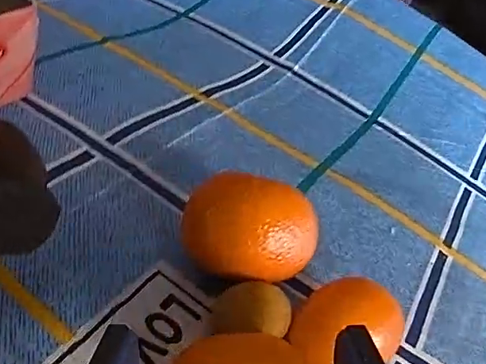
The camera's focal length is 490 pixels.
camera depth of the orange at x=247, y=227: 15.6 centimetres
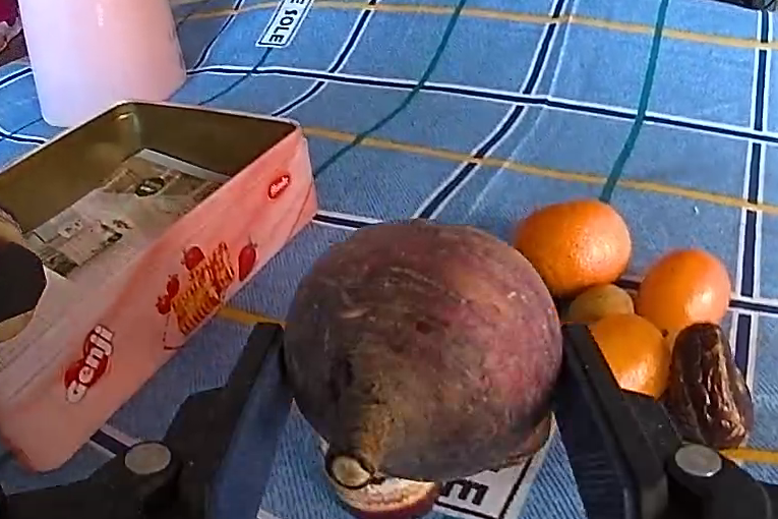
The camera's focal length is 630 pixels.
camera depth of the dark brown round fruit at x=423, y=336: 9.3 centimetres
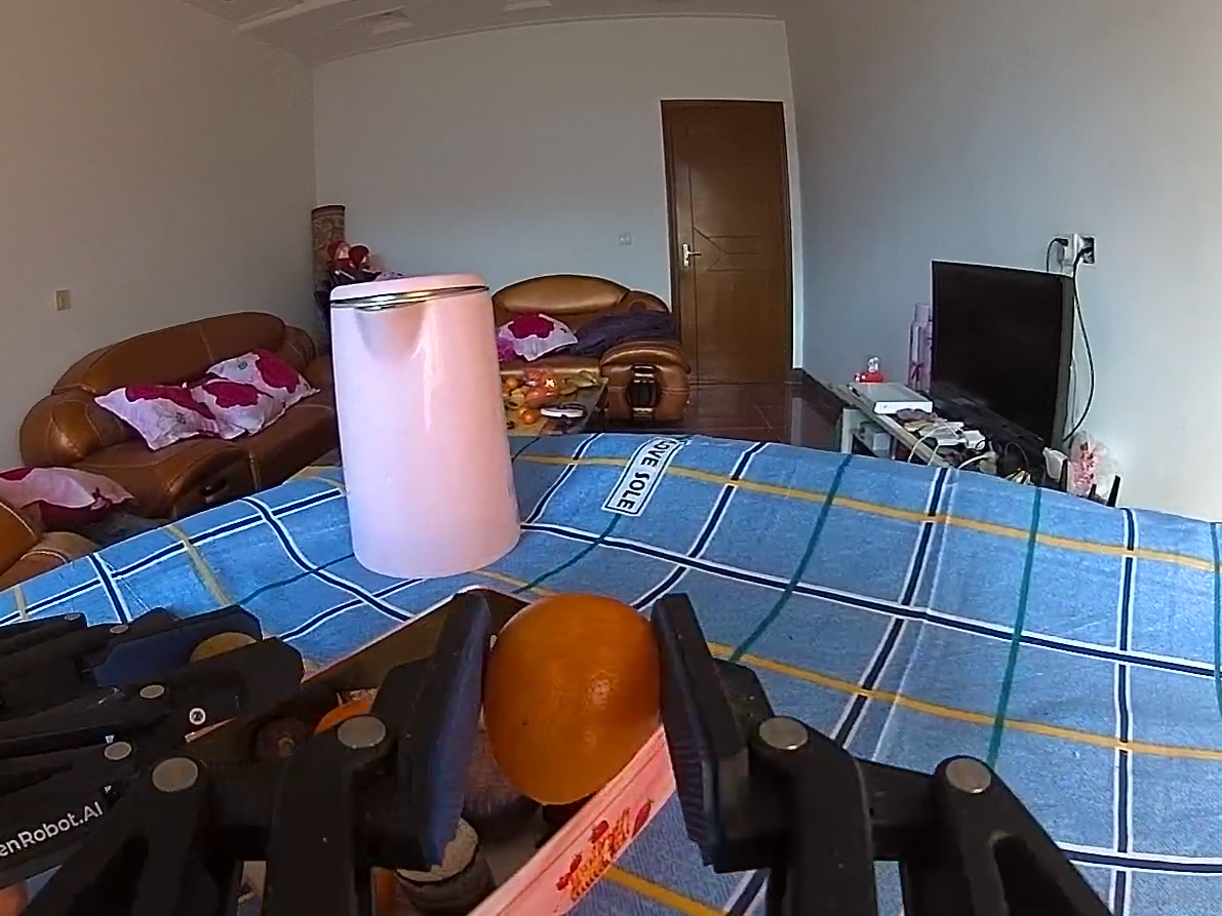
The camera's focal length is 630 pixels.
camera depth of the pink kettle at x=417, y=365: 41.6 centimetres
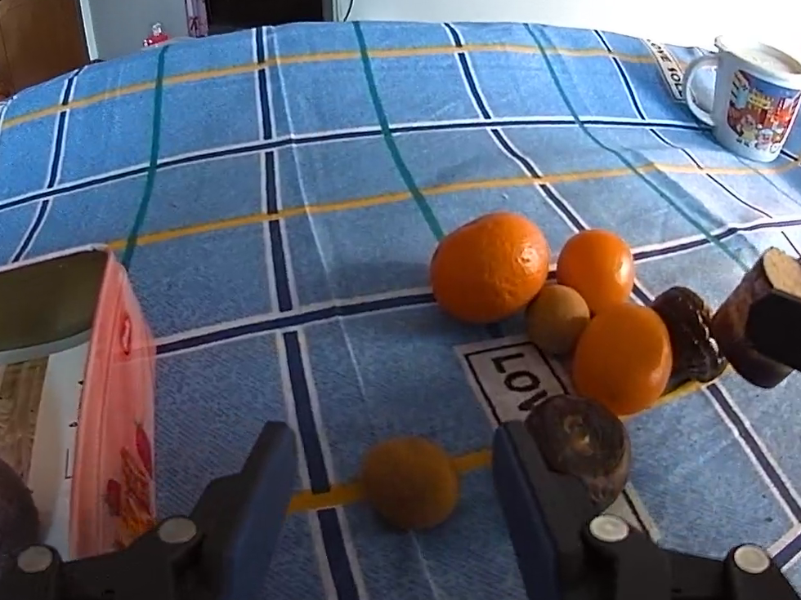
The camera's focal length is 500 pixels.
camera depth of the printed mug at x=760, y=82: 30.1 centimetres
